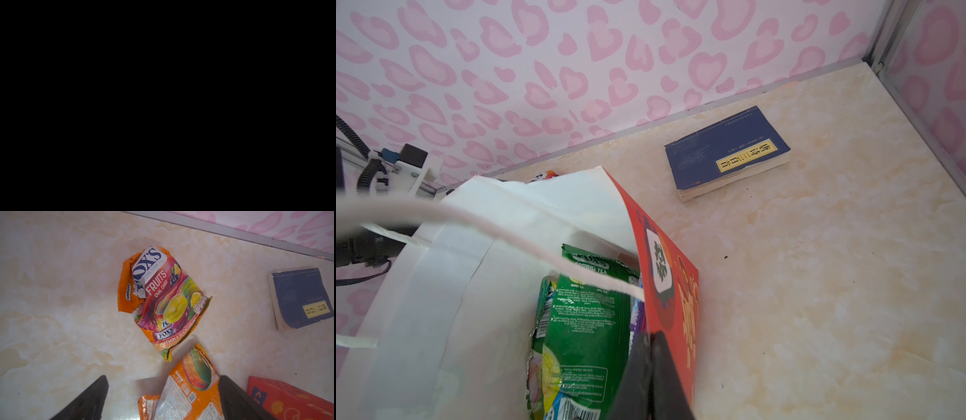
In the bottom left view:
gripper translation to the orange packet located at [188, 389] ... Right 41 mm; down 93 mm; forward 53 mm
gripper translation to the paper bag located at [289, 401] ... Right 208 mm; down 115 mm; forward 48 mm
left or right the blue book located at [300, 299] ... Right
